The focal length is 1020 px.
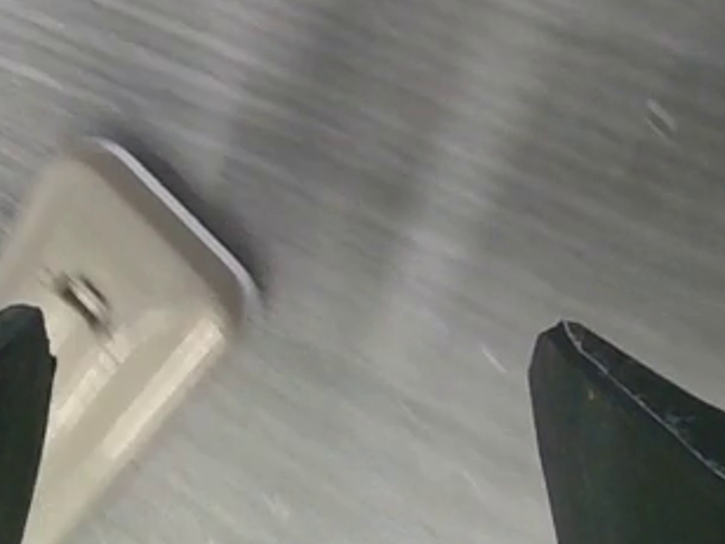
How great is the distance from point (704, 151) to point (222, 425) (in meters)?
0.11

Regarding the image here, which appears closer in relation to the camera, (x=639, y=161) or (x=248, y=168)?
(x=639, y=161)

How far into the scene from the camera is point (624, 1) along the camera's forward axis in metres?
0.15

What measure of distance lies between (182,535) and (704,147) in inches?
5.66

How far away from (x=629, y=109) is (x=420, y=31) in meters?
0.04

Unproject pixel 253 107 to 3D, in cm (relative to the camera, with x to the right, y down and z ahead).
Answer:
(-2.0, -3.1, 18.7)

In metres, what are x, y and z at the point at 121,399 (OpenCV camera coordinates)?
(-0.051, 0.026, 0.211)

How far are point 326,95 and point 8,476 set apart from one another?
86mm

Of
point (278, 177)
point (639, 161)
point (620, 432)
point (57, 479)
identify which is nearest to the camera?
point (620, 432)

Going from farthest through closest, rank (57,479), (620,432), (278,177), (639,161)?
(57,479) → (278,177) → (639,161) → (620,432)

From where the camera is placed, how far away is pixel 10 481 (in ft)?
0.43

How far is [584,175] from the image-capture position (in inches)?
6.53

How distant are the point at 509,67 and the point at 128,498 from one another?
13.6 centimetres

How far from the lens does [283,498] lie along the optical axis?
216mm

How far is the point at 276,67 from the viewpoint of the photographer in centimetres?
18.2

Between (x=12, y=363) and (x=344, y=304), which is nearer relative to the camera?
(x=12, y=363)

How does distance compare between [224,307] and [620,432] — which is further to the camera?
[224,307]

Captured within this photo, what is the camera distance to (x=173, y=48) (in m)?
0.19

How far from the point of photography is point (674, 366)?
0.17 meters

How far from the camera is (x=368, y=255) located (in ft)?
0.61

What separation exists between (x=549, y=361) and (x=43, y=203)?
118 mm

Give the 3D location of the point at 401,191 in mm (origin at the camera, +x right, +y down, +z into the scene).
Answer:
(7, -14, 180)

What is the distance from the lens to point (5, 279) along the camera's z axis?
22.3cm
